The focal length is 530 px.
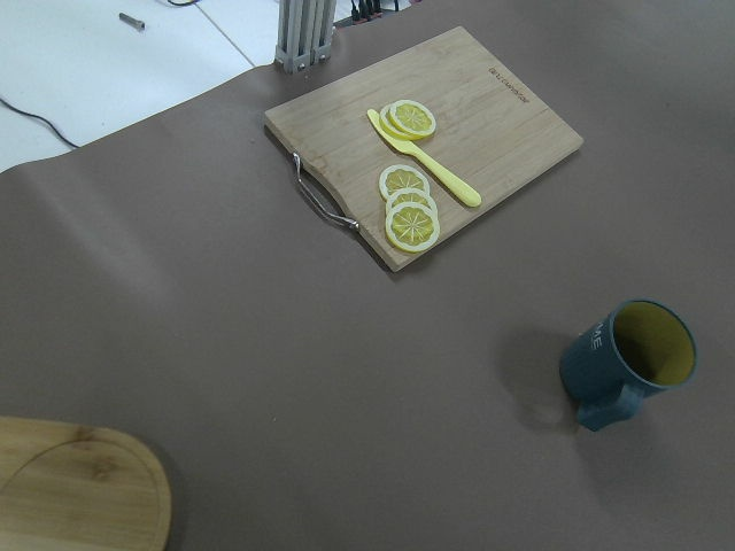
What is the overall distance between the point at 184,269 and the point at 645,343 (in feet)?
1.481

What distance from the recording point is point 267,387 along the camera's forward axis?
1.563ft

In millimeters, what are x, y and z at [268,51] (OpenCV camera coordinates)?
(-154, -350, 821)

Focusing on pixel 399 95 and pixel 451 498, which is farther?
pixel 399 95

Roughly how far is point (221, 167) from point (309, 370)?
0.246m

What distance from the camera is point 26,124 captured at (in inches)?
26.81

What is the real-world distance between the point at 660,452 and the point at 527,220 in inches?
10.90

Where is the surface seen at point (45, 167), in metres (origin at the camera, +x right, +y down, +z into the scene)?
(-0.324, -0.112, 0.535)

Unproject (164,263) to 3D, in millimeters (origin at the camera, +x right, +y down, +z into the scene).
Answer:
(-195, -15, 513)

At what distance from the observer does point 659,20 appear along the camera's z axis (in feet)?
2.871

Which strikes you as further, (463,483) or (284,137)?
(284,137)

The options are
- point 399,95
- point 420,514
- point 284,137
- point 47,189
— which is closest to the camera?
point 420,514

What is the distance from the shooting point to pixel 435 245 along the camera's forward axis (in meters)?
0.576

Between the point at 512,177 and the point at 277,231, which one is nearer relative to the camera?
the point at 277,231

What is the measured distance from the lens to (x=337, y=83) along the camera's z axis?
64.5 cm

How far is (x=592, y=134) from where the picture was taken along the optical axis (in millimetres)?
712

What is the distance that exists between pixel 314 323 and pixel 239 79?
32.2 cm

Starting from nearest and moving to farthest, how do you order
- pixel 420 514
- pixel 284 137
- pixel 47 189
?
1. pixel 420 514
2. pixel 47 189
3. pixel 284 137

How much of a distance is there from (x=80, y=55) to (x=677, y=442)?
88.3 centimetres

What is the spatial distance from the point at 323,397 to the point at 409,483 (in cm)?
10.5

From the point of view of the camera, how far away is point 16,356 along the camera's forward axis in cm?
44.8

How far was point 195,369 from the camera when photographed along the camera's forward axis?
1.548 ft

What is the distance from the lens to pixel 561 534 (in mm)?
463
